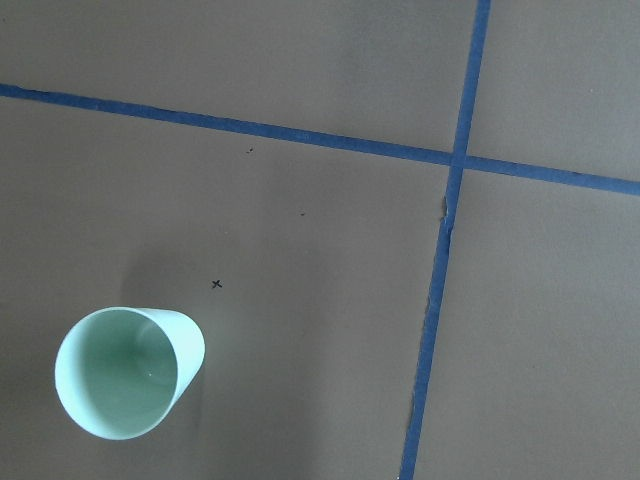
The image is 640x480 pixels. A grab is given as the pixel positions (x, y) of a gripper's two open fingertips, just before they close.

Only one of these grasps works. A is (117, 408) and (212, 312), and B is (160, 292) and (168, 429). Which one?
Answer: B

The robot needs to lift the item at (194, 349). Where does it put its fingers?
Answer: [[128, 297], [180, 414]]

